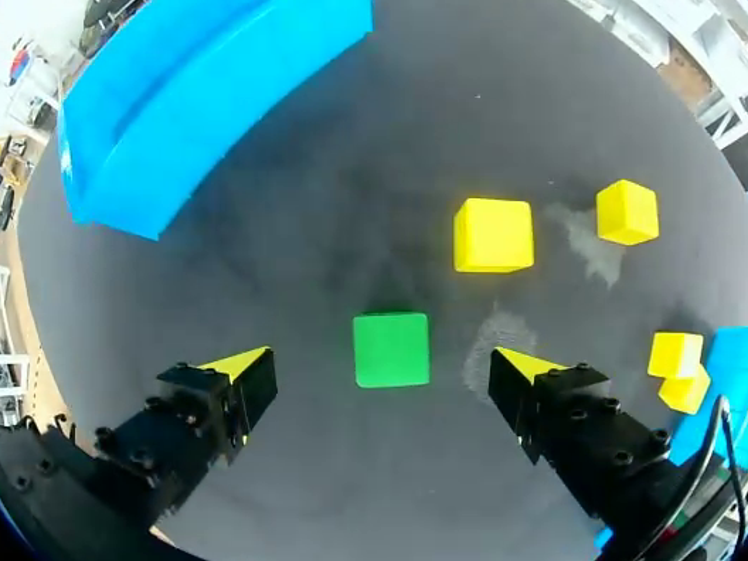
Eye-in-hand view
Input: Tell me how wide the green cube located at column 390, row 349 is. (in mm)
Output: I'd say 29 millimeters.
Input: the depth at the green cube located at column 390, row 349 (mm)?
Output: About 113 millimeters.
